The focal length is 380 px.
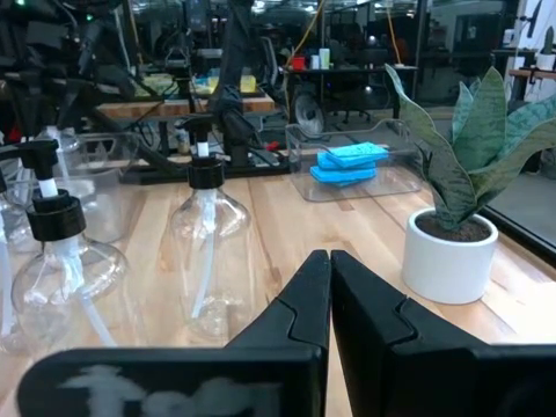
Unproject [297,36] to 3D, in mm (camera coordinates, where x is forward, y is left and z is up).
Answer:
(3860, -203, 1769)

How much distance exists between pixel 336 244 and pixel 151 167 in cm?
43.7

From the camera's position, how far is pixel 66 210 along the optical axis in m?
0.24

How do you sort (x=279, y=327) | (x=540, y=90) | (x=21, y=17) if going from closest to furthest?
(x=279, y=327), (x=21, y=17), (x=540, y=90)

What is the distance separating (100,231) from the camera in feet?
1.78

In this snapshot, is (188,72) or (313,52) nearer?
(188,72)

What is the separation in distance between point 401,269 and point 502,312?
11.7 centimetres

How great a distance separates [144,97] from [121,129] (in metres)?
1.07

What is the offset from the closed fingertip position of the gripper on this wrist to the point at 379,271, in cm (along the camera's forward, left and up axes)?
(34.6, -10.7, -5.9)

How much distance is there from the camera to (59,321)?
24.8cm

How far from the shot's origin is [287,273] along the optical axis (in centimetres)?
45.7

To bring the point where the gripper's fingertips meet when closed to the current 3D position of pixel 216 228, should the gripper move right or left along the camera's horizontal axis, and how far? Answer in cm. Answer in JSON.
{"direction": "left", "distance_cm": 6.8}

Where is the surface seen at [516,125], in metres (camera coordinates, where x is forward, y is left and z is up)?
(0.351, -0.232, 0.081)

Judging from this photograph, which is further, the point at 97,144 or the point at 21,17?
the point at 97,144

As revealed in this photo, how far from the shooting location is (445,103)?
4.62 m

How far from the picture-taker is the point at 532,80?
3.30 meters

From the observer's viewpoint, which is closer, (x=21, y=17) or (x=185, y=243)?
(x=185, y=243)

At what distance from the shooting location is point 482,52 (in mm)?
4278

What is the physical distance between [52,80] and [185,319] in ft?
1.40

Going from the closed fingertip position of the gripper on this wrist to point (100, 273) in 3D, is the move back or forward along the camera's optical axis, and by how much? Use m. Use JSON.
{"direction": "forward", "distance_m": 0.151}

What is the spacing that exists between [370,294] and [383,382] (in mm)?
18

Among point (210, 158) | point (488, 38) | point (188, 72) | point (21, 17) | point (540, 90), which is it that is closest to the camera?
point (210, 158)

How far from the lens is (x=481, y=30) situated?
13.818 ft

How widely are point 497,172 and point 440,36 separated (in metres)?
4.84

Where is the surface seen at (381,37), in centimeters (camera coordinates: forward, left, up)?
(419.9, -118.3, 194.2)

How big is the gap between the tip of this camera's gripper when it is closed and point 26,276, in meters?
0.23

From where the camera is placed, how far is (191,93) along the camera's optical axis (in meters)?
1.63
